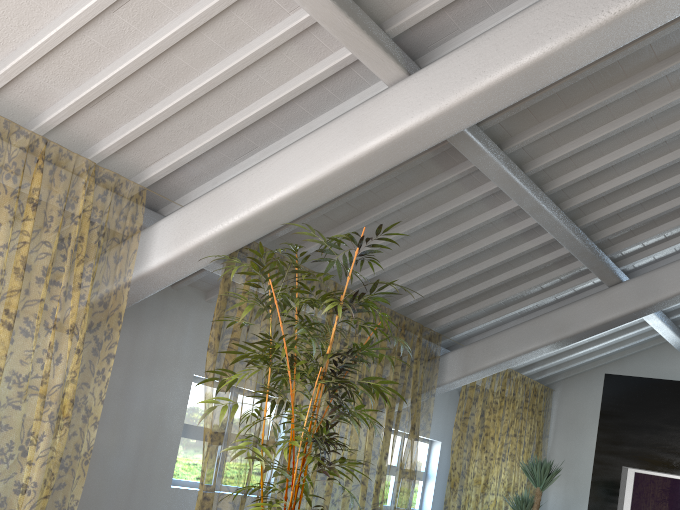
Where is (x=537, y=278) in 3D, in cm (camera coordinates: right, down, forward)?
(189, 23, 863)

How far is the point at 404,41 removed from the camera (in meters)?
5.10

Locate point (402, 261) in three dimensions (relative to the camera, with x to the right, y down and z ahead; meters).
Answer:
(0.52, 0.06, 7.49)

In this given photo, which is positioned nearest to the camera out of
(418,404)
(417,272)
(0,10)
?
(0,10)

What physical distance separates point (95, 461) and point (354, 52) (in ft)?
11.7

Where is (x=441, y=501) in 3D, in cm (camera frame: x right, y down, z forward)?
(128, 311, 1114)

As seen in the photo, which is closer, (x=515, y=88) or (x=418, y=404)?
(x=515, y=88)

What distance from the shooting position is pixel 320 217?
665 cm

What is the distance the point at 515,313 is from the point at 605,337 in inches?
76.3

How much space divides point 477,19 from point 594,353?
23.0 feet

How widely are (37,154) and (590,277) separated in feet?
20.5

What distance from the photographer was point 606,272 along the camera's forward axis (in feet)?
26.8

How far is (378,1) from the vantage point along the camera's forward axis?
476cm

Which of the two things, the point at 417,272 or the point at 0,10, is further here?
the point at 417,272

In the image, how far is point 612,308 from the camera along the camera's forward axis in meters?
8.42

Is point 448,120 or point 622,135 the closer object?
point 448,120

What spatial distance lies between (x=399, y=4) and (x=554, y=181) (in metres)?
2.62

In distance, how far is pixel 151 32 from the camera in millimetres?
4562

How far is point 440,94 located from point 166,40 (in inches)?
57.2

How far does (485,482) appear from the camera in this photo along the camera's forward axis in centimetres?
1992

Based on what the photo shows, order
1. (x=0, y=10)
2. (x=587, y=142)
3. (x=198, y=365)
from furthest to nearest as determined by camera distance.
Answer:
1. (x=198, y=365)
2. (x=587, y=142)
3. (x=0, y=10)

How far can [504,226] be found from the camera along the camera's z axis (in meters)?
7.48

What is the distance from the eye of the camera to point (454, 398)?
1136cm
